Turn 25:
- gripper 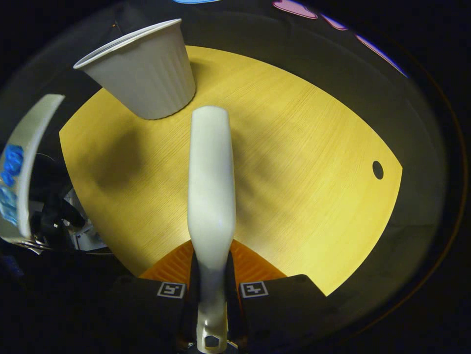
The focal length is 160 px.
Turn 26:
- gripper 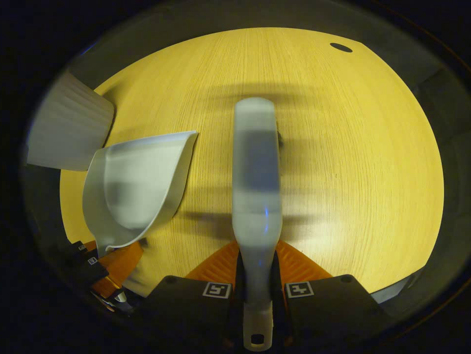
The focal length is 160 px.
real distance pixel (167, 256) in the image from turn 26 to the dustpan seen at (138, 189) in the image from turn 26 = 11.6 cm.
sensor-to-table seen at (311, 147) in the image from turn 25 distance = 25.0 cm.
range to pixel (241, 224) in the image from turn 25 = 22.1 cm.
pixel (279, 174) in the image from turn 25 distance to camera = 23.7 cm.
